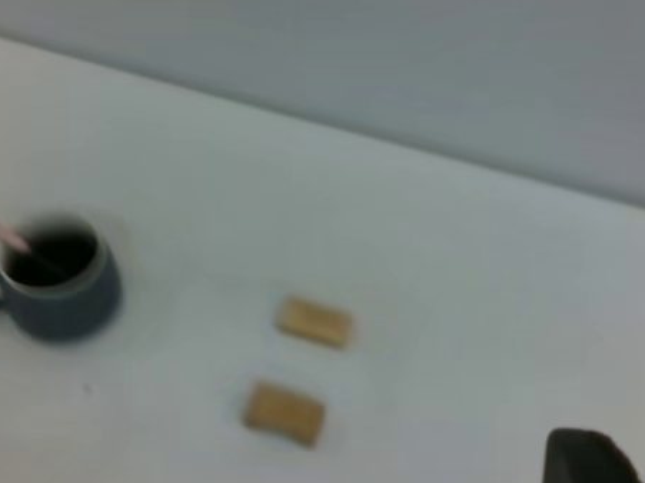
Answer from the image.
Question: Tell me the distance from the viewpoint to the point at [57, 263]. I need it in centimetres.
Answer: I'd estimate 70.0 centimetres.

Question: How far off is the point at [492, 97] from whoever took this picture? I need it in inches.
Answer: Close to 31.4 inches.

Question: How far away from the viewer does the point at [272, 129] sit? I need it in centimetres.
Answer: 86.8 centimetres.

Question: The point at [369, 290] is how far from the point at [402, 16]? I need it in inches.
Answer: I get 9.4 inches.

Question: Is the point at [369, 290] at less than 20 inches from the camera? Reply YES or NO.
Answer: NO

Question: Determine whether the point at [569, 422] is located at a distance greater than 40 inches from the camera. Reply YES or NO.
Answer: NO

